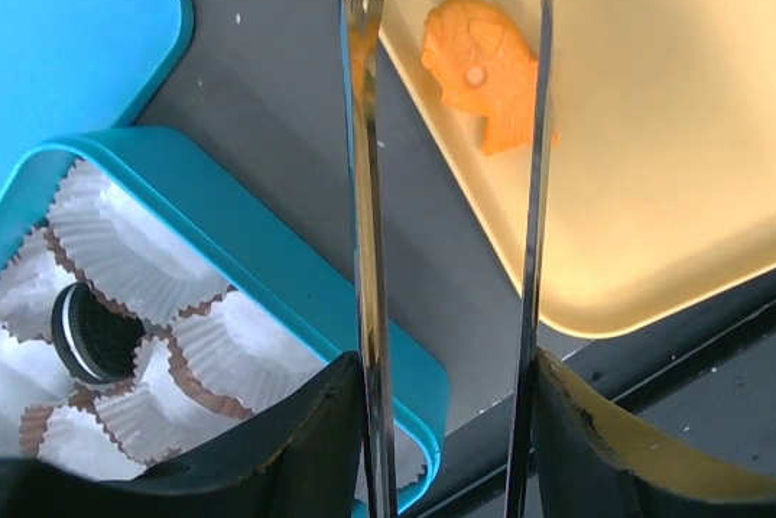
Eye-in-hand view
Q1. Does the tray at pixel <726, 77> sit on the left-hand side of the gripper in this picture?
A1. No

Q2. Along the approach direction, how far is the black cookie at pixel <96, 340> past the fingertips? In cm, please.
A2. 4.9 cm

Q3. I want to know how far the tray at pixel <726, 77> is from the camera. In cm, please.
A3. 20.5 cm

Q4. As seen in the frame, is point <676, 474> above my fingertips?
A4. No

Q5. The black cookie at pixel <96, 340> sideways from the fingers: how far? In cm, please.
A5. Left: 14.2 cm

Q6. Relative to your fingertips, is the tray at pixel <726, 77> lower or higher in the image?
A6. Higher

